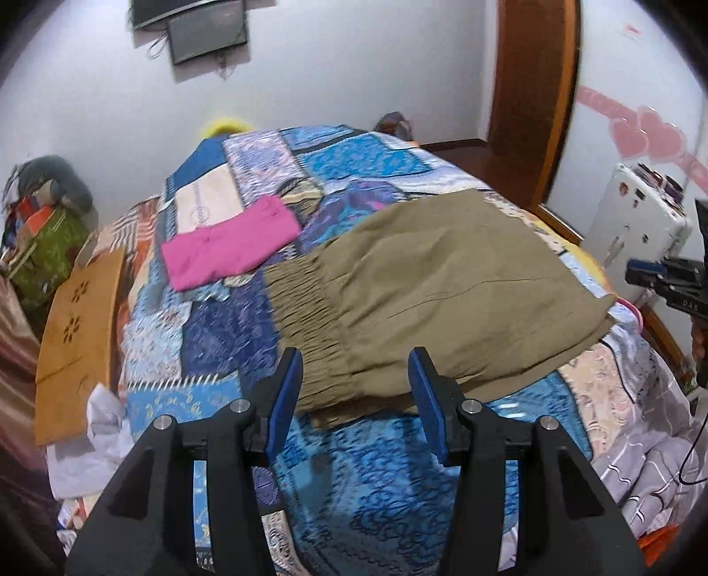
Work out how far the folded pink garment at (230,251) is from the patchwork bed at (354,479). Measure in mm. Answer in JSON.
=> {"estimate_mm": 423}
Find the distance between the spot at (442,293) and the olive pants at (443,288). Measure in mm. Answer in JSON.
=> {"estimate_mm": 6}
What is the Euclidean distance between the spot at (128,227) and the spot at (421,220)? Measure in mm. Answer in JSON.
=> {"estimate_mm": 942}
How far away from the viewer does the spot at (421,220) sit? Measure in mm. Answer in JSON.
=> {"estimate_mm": 343}
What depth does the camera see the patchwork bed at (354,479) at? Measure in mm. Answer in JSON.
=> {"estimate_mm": 147}
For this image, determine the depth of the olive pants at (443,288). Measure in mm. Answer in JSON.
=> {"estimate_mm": 228}
